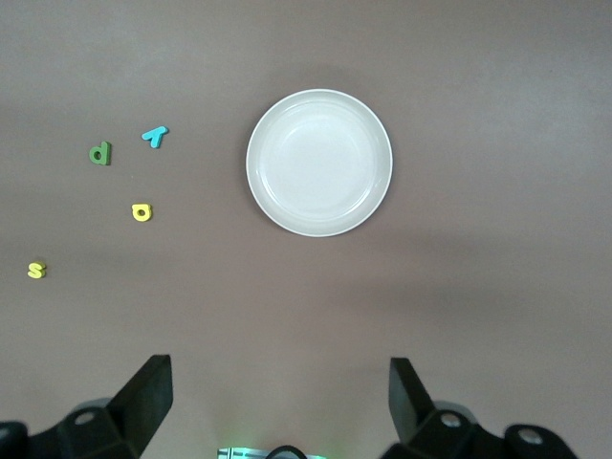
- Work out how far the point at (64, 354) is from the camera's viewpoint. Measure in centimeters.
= 59.8
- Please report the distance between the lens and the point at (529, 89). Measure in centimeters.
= 50.2
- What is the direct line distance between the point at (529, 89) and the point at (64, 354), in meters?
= 0.810
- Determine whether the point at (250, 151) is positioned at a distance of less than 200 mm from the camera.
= No
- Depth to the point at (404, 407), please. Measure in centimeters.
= 12.4
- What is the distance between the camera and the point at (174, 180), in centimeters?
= 52.9
